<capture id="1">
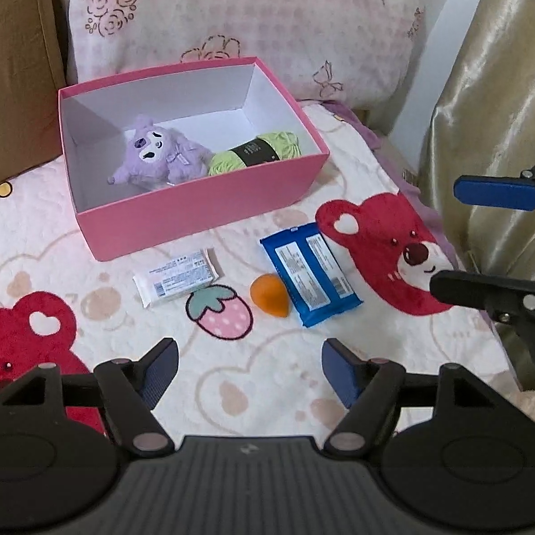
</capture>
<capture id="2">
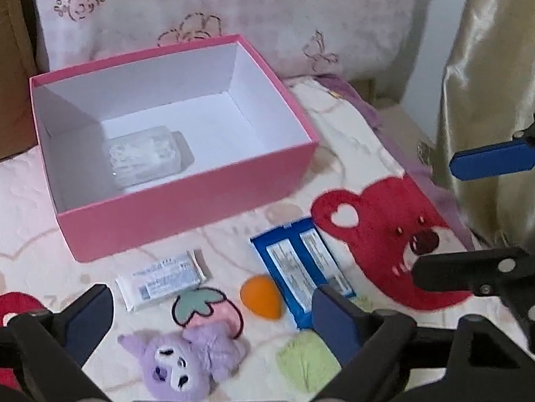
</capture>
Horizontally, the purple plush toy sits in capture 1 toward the left.
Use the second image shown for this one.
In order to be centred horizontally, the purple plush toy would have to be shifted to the right.
